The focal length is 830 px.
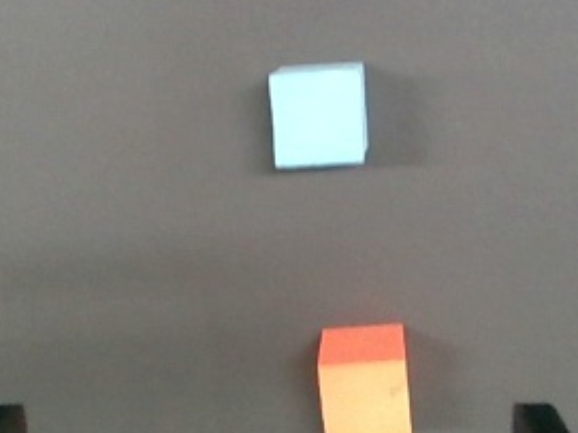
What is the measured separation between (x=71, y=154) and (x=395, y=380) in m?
0.28

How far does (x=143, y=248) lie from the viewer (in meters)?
0.63

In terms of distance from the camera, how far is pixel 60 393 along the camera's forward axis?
0.67 m

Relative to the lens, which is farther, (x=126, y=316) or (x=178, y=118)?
(x=126, y=316)

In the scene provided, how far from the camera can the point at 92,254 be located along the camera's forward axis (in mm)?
634

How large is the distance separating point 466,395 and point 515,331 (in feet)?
0.21

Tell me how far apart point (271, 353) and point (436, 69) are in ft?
0.81

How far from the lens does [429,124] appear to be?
582 mm

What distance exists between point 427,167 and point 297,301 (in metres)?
0.14

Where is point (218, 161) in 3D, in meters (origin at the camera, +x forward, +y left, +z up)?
(0.604, 0.051, 0.041)

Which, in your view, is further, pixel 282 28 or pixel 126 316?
pixel 126 316

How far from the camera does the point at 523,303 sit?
0.61 meters

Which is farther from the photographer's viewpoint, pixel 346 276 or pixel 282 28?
pixel 346 276

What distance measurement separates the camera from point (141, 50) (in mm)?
587

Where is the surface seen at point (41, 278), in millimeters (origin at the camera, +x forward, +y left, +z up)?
(643, 189, -46)

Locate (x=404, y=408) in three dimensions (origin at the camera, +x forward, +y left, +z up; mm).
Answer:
(581, -80, -131)

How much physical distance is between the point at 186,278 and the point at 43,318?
11.9cm

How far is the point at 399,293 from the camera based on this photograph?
61.9cm

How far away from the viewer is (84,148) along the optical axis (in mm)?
611

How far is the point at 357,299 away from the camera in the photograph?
2.044 ft

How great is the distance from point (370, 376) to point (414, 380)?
0.242ft
